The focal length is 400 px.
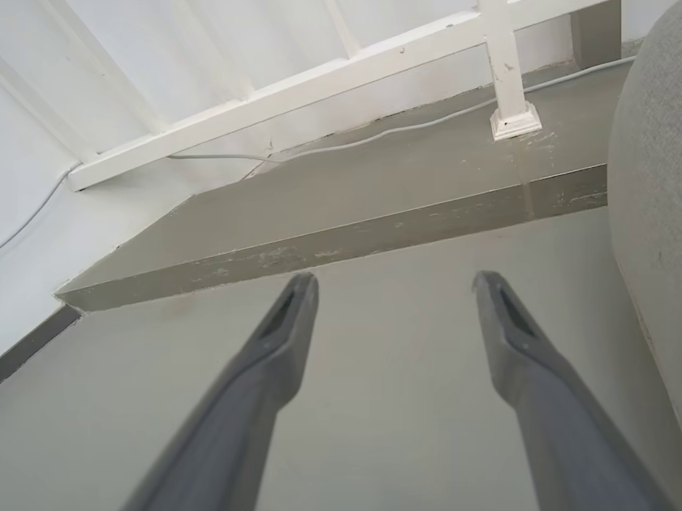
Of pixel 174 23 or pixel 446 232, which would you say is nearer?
pixel 446 232

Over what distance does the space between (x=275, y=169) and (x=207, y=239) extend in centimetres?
21.7

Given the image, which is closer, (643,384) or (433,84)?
(643,384)

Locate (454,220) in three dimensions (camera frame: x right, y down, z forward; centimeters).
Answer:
(16.7, -5.1, 56.9)

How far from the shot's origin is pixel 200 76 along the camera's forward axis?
0.895m

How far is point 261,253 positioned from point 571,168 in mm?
499

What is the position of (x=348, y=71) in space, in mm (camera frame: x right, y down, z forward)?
(12, -265, 571)

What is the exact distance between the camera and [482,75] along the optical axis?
2.422 ft

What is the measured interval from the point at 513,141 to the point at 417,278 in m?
0.253

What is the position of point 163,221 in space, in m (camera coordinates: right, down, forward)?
(-0.402, -0.076, 0.945)

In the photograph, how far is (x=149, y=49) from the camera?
2.836ft

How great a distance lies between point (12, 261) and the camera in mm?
858

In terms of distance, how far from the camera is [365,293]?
0.601m

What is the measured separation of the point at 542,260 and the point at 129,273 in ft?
2.514

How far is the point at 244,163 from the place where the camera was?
95.0 centimetres

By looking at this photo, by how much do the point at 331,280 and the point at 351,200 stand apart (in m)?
0.135

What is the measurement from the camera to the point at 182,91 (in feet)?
3.028

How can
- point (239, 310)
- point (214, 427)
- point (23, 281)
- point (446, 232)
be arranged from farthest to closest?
1. point (23, 281)
2. point (239, 310)
3. point (446, 232)
4. point (214, 427)

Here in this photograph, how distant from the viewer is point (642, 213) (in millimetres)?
243

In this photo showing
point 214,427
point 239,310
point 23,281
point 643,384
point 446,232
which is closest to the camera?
point 214,427

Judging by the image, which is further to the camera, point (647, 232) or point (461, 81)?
point (461, 81)

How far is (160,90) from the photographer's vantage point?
3.048 feet

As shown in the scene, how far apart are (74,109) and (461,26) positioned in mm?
725
